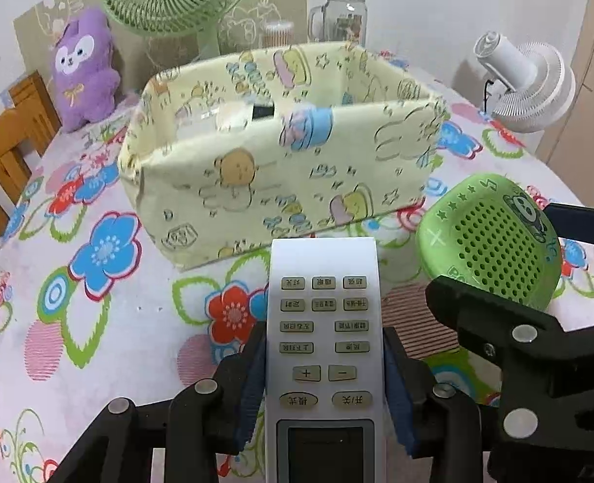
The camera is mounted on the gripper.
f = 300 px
Distance of the flowered desk at 75,303 from the lens? In m, please.
Roughly 0.195 m.
Quick one: depth of the point at 257,110? In m, please.
Roughly 0.220 m.
how much further back is the point at 122,324 compared to the point at 214,146
In m, please.
Roughly 0.048 m.
Depth-wise, the point at 130,158 or the point at 450,255: which comes first?
The point at 450,255.
Depth estimate for the point at 557,282, please. In m, please.
Roughly 0.103 m.
